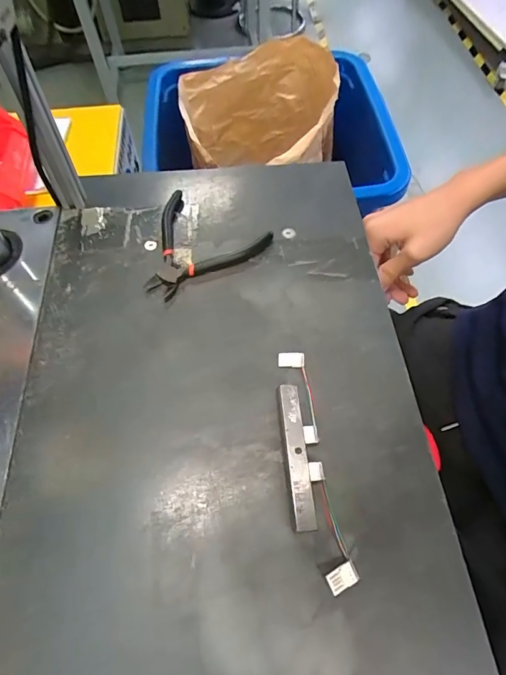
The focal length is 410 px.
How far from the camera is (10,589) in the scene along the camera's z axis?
25.4 cm

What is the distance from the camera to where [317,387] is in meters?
0.32

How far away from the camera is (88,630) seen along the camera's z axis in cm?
24.4

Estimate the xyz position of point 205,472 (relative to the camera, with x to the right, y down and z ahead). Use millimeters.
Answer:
(-33, 94, 290)

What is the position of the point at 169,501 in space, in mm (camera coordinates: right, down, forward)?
(-56, 111, 280)

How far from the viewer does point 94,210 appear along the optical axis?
0.41 m

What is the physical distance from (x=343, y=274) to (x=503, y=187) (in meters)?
0.19

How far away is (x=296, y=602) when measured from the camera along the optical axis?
25.1 cm

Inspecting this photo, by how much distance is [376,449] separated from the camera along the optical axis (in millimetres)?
299

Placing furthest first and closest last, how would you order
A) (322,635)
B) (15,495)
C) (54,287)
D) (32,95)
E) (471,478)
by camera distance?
(471,478) → (54,287) → (32,95) → (15,495) → (322,635)

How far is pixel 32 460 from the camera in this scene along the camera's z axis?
28.9 centimetres

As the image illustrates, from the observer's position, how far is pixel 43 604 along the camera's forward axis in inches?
9.87

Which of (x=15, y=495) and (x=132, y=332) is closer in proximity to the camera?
(x=15, y=495)

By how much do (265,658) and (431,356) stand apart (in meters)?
0.35

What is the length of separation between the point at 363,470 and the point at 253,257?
0.21 meters

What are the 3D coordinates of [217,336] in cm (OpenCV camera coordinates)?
(-3.0, -0.1, 34.3)

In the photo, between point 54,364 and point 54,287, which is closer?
point 54,364

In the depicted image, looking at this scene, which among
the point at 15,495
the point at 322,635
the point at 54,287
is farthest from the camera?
the point at 54,287

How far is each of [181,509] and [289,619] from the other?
0.09m

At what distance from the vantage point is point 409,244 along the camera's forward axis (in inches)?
15.95

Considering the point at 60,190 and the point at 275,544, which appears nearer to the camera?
the point at 275,544

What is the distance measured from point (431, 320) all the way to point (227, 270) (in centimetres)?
29.7

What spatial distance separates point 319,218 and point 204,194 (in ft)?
0.40
